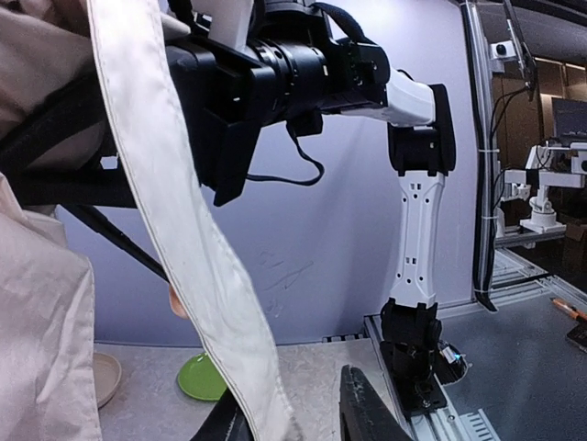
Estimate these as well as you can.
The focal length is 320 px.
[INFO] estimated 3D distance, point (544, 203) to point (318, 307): 100 cm
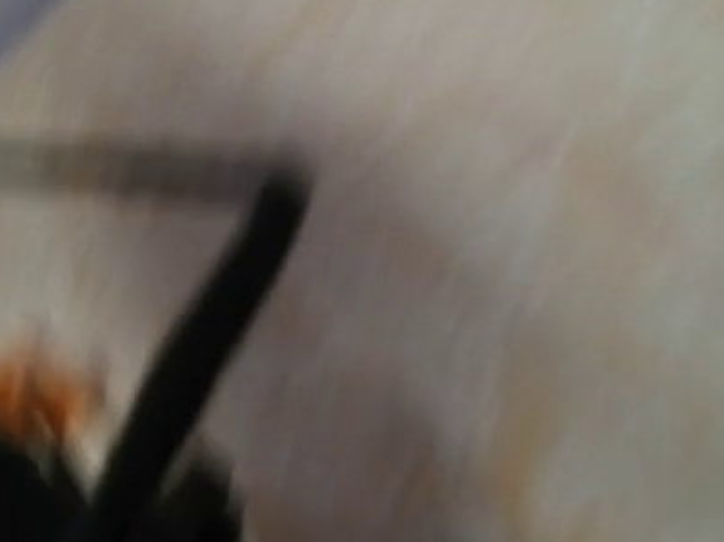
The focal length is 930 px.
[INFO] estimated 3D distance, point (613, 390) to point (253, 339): 15 cm
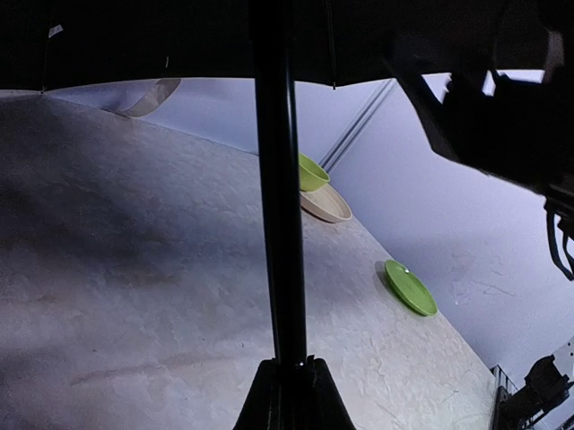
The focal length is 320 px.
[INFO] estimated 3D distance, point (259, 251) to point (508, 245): 60 cm
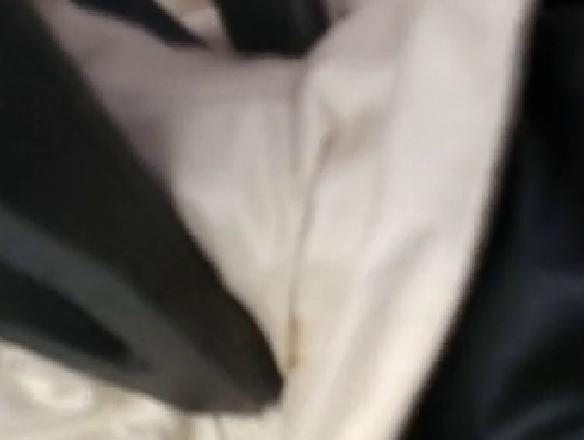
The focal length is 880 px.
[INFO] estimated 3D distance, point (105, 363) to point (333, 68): 4 cm
